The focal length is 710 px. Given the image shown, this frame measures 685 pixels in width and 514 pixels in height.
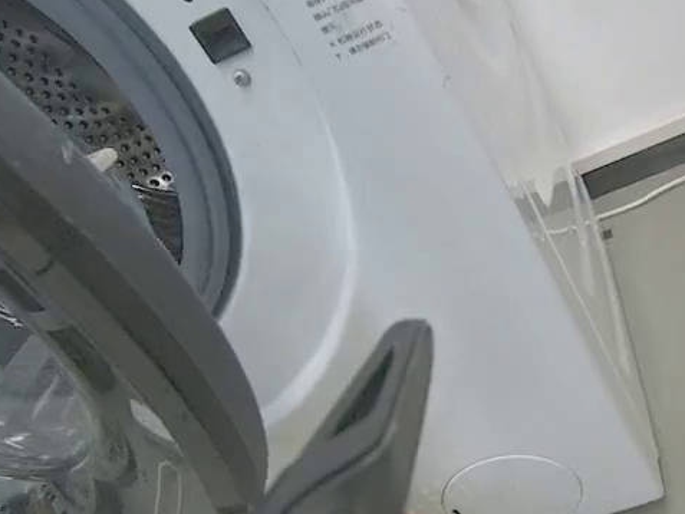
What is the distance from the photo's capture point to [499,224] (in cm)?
40.3

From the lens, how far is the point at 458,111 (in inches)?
14.56

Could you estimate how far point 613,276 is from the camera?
0.81m

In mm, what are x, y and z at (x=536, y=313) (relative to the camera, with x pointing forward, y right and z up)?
(435, 120, -35)

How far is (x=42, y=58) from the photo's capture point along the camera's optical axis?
43.8 centimetres

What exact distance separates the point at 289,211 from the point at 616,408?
26.1 centimetres

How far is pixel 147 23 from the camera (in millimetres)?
400

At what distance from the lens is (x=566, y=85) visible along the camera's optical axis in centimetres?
89.4

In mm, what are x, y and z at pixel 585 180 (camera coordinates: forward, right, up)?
(956, 333, 112)

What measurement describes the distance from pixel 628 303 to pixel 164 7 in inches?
23.19

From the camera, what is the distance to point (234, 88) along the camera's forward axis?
40.7 cm

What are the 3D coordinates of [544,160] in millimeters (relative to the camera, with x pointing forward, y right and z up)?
(617, 176, 88)

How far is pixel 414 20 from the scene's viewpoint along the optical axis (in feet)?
1.15

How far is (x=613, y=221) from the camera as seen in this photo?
910 mm
